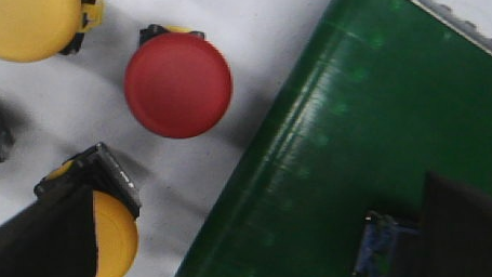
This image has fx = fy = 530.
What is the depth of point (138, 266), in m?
0.267
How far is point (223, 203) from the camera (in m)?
0.209
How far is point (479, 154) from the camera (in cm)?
22.6
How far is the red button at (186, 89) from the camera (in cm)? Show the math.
Real size ≈ 3.7 cm
Opposite edges: (130, 61), (225, 109)
Apparent size = √((225 − 130)² + (109 − 61)²) = 106 px
Depth = focal length × real size ÷ apparent size = 530 × 3.7 ÷ 106 = 18.5 cm
